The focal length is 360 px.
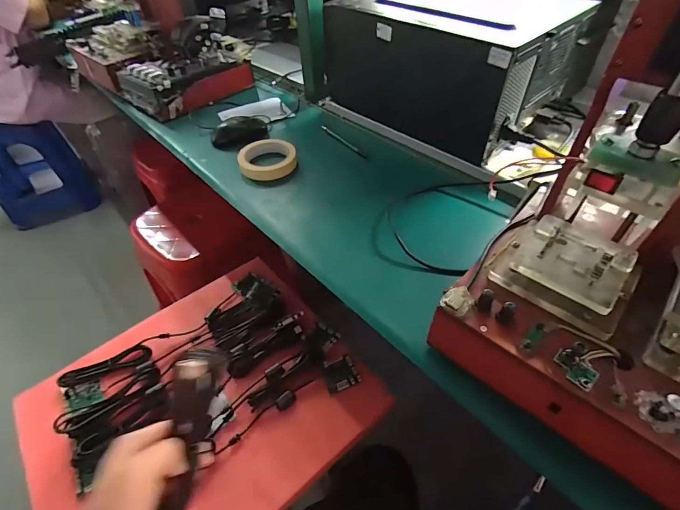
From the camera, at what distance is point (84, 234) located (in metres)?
1.53

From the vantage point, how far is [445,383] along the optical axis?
38.3 cm

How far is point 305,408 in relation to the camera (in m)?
0.60

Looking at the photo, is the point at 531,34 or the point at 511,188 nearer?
the point at 531,34

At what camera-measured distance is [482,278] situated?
373 mm

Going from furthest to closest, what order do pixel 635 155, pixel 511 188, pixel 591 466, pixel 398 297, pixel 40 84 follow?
1. pixel 40 84
2. pixel 511 188
3. pixel 398 297
4. pixel 591 466
5. pixel 635 155

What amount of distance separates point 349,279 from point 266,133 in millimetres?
400

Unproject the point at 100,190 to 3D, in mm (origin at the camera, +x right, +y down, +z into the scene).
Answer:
(-1082, -292, 1644)

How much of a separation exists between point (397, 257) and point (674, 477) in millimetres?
322

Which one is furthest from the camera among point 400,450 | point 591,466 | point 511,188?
point 400,450

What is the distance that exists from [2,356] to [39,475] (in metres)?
0.98

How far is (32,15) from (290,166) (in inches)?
48.83

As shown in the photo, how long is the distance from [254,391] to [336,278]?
0.885ft

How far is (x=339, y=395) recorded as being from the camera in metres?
0.61

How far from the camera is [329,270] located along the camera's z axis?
0.49 meters

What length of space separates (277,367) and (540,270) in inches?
18.00

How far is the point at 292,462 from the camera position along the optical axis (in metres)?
0.54

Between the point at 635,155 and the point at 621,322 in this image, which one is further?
the point at 621,322

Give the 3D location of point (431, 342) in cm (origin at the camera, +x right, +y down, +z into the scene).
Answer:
(9.8, 9.5, 39.3)

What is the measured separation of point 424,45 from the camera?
0.61 meters

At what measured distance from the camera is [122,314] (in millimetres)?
1586

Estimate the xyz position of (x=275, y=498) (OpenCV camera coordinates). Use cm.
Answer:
(-9.0, 33.9, 50.7)

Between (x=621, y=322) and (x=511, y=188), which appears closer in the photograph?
(x=621, y=322)
